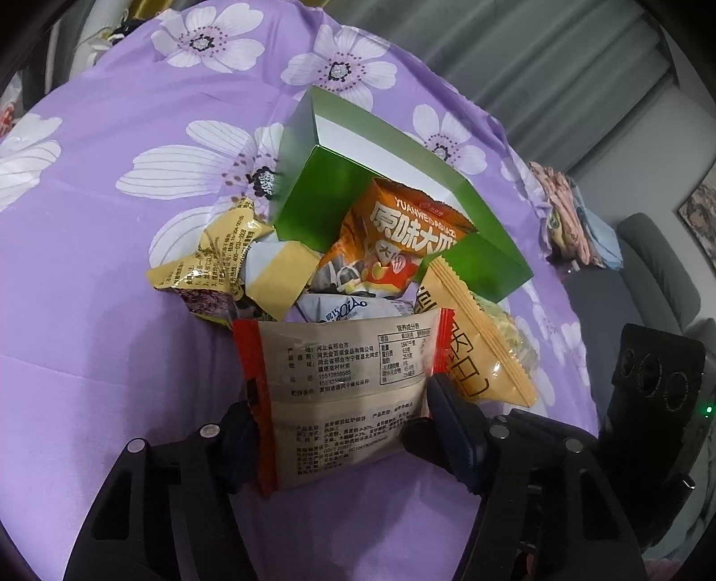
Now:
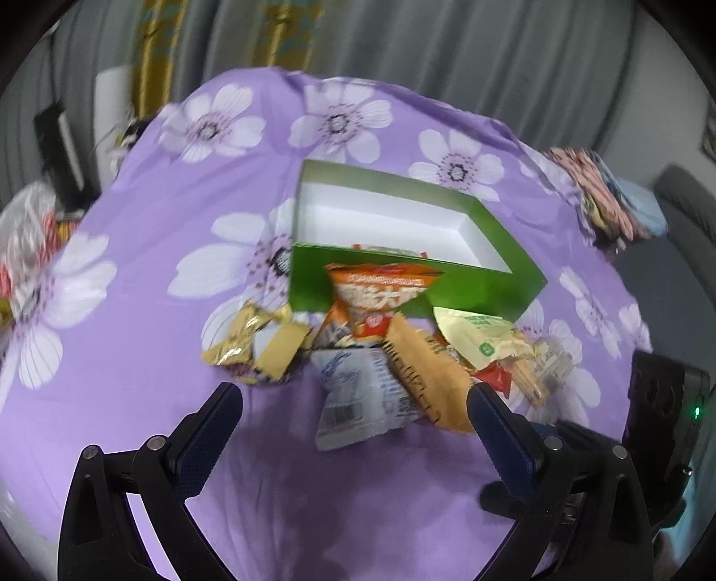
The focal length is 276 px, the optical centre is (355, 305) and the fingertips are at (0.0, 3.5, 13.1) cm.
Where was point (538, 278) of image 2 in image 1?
[526, 269]
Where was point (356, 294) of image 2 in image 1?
[398, 225]
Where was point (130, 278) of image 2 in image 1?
[74, 166]
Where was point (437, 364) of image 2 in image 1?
[486, 323]
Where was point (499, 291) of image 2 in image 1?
[483, 273]
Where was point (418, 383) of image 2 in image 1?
[464, 343]
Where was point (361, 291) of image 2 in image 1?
[405, 222]
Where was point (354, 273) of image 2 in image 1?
[400, 199]
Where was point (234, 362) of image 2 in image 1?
[198, 289]
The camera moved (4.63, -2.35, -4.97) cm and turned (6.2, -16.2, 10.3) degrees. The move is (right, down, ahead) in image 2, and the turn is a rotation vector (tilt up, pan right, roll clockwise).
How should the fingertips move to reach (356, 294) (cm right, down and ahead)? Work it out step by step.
In image 1: (398, 225)
Lens distortion: small
Without the rotation = (398, 225) rotated by (-6.2, 16.2, -10.3) degrees = (467, 238)
Parallax in x = 467 - 356 = 111 px
Pixels from centre = 467 - 355 = 112 px
Depth = (focal length * move right - pixels from centre * move ahead) / parallax = (276 * 4.63 - 112 * (-4.97)) / 111 = (1277.88 - (-556.64)) / 111 = 1834.52 / 111 = 16.5 cm
Right of the camera = (x - centre x) * depth / focal length = (356 - 355) * 16.5 / 276 = 0.1 cm
Down from the camera = (y - centre y) * depth / focal length = (294 - 305) * 16.5 / 276 = -0.7 cm
From the fingertips = (right, down, depth) - fingertips = (0.1, -0.7, 16.5) - (0.0, 3.5, 13.1) = (0.1, -4.2, 3.4) cm
Between the fingers? no
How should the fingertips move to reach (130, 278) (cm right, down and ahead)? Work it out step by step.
In image 1: (74, 166)
Lens distortion: too large to triangulate
Depth by eye ≈ 20.2 cm
Right of the camera ≈ -21.9 cm
Down from the camera ≈ -2.6 cm
From the fingertips = (right, down, depth) - fingertips = (-21.9, -2.6, 20.2) - (0.0, 3.5, 13.1) = (-21.9, -6.1, 7.1) cm
Between the fingers? no
